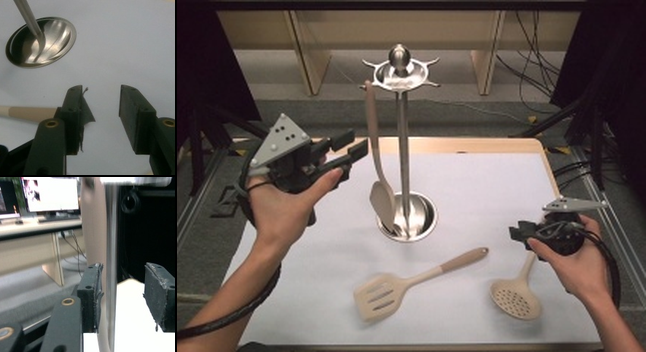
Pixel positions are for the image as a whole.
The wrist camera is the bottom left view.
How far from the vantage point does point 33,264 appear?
1.686m

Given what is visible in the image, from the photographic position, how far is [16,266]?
1.593 meters

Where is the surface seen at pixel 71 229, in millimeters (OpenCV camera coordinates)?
(-122, -269, 1261)

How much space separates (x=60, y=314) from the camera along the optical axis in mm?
62

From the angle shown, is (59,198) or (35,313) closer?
(35,313)

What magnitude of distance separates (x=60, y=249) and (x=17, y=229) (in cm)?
67.4

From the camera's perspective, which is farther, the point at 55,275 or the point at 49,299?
the point at 55,275

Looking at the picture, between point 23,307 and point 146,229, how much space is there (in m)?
1.382

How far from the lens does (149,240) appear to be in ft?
4.382

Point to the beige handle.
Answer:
(92,224)

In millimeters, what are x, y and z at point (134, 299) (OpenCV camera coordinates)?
(182, 134, 594)

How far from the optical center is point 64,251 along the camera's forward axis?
1785 mm

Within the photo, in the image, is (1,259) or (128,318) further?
(1,259)

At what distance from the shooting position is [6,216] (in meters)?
1.730

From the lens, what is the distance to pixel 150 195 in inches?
47.59

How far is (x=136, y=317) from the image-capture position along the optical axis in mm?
506

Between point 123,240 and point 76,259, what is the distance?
3.406 ft

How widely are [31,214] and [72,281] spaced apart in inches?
36.25
